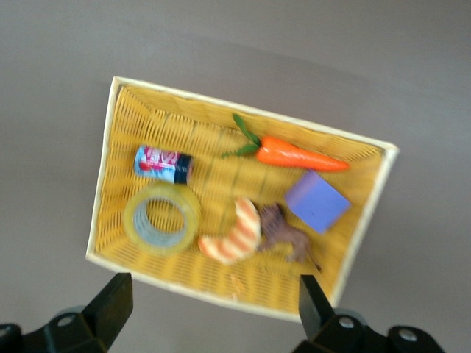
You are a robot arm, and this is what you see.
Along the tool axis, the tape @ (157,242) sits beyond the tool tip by 283 millimeters.
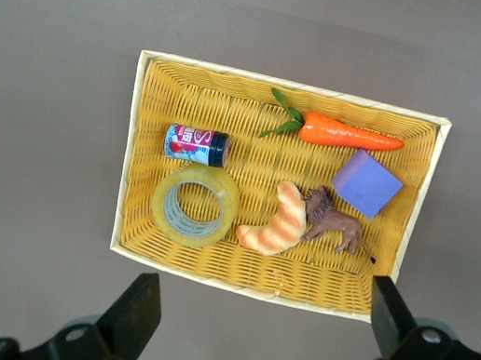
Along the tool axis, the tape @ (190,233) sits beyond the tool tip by 334 millimeters.
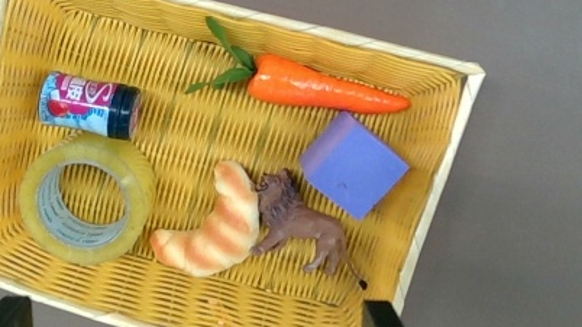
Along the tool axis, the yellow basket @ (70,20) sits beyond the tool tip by 355 millimeters.
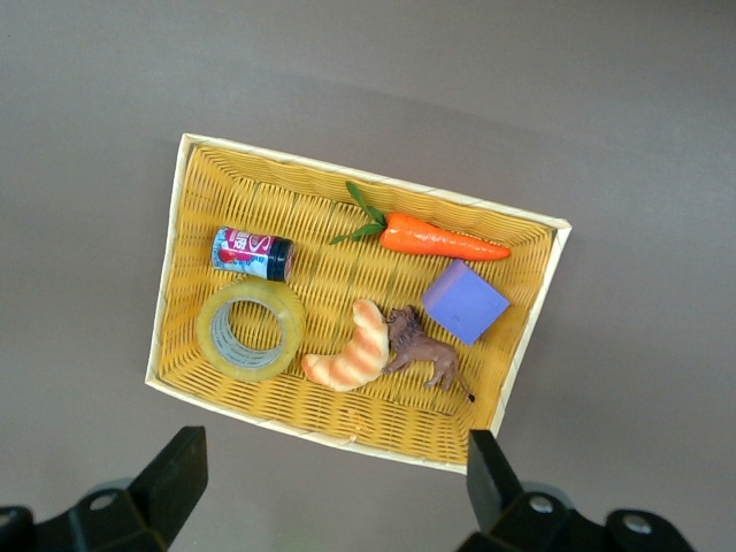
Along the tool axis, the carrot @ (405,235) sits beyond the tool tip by 312 millimeters.
